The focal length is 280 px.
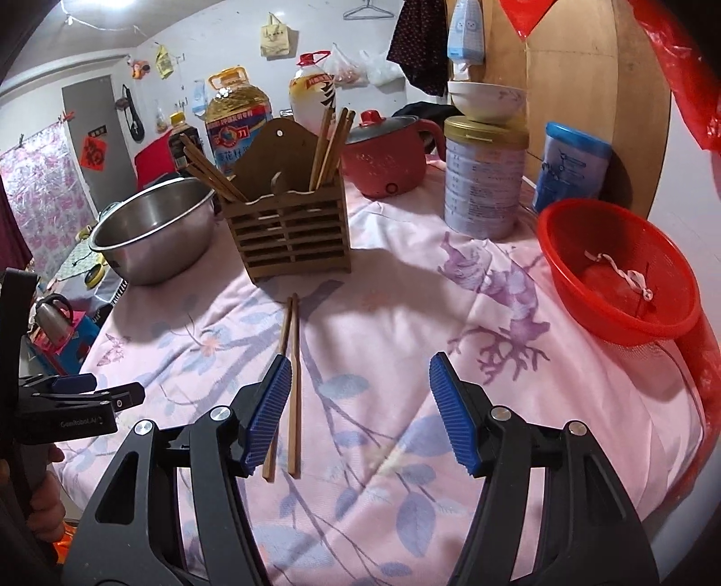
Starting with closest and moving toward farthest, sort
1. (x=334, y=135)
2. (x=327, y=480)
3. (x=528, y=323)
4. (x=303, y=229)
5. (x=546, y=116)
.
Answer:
1. (x=327, y=480)
2. (x=334, y=135)
3. (x=528, y=323)
4. (x=303, y=229)
5. (x=546, y=116)

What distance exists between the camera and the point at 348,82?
1.95 meters

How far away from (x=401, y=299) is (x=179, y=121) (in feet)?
1.92

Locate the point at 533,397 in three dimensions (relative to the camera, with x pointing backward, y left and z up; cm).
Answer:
(-20.1, -15.5, -9.8)

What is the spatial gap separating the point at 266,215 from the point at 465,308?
0.25 meters

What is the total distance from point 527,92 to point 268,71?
2319 mm

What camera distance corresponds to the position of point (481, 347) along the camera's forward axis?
0.836 feet

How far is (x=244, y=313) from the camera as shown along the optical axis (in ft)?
1.06

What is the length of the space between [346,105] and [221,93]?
80.40 inches

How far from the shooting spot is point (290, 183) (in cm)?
32.6

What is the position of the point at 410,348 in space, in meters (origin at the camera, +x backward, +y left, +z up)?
(-0.265, -0.049, -0.059)

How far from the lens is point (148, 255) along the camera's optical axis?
0.33 m

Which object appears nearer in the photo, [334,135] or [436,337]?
[334,135]

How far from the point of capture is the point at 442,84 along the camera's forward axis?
100.5 centimetres

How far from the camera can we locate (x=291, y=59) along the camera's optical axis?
69.33 inches

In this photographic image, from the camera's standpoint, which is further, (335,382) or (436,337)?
(436,337)

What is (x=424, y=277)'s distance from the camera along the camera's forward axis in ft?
1.12

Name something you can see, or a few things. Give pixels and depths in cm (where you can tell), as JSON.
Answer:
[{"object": "tin can", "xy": [485, 180], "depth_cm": 33.6}, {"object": "red basket", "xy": [618, 275]}, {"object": "blue tub", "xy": [572, 167], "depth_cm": 31.5}, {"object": "slatted wooden utensil holder", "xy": [293, 235], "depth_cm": 32.3}, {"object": "red pot", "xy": [388, 158], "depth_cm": 44.1}]
